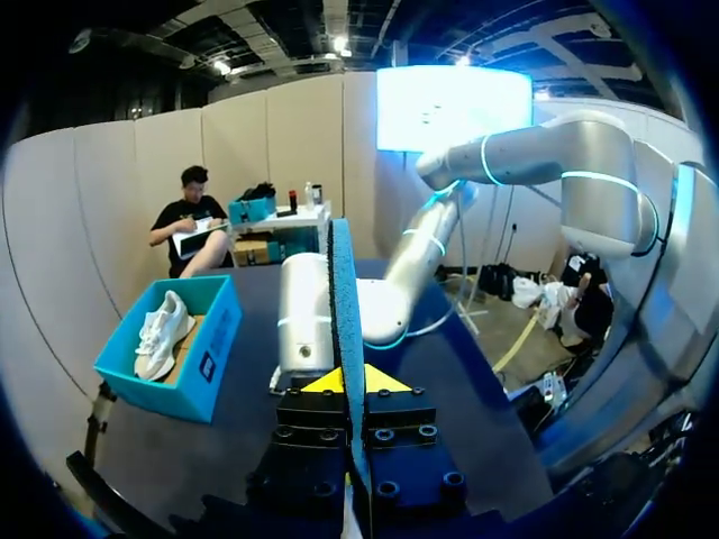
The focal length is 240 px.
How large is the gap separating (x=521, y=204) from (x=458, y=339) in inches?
81.08

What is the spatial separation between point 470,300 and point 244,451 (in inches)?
76.30

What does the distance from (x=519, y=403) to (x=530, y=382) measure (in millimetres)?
607

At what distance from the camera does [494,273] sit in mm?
2034

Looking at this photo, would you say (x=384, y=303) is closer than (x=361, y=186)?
Yes

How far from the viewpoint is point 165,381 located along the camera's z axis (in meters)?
0.402

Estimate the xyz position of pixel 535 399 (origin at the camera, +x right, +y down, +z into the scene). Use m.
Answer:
(0.816, 0.569, 0.750)

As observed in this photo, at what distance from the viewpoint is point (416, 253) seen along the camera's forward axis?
1.433 ft

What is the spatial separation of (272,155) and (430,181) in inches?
74.93

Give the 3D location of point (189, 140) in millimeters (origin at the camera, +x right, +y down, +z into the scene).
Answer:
(-1702, -1360, 1669)

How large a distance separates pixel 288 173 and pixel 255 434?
82.00 inches

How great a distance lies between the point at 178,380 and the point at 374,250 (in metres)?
2.089

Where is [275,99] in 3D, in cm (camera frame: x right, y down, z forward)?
(-73.9, -159.2, 162.7)

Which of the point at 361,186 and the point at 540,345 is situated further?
the point at 361,186

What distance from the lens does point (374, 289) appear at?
35.9cm

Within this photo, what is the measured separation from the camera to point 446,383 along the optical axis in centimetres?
46.5

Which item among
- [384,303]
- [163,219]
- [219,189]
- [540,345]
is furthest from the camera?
[219,189]

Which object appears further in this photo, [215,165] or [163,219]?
[215,165]

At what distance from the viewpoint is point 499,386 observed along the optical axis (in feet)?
1.434

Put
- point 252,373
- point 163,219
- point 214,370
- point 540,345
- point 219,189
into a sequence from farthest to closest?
point 219,189 > point 540,345 > point 163,219 > point 252,373 > point 214,370

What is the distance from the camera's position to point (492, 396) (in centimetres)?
41.8

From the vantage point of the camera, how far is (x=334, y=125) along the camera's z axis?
171.9 centimetres

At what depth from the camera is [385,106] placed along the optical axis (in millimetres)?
1323
